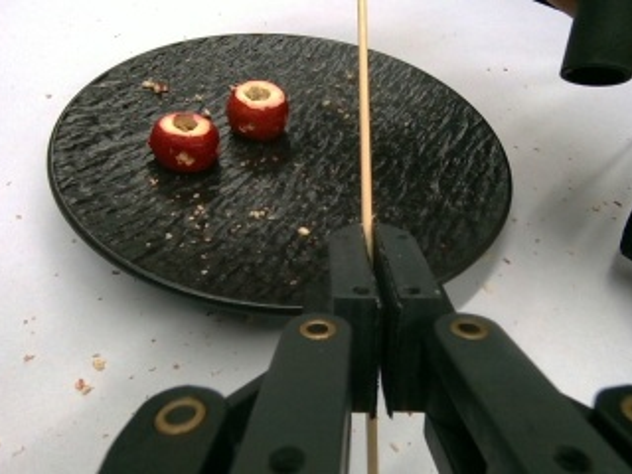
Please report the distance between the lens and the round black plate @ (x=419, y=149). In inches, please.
I'd estimate 8.8 inches.

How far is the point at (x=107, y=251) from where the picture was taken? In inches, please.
Close to 5.7 inches.

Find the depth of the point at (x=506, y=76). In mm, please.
Estimated at 323 millimetres.

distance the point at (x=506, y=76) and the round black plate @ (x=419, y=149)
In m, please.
0.156 metres or so.

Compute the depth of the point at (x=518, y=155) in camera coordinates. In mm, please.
Looks like 251 millimetres.

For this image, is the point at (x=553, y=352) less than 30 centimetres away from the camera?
yep

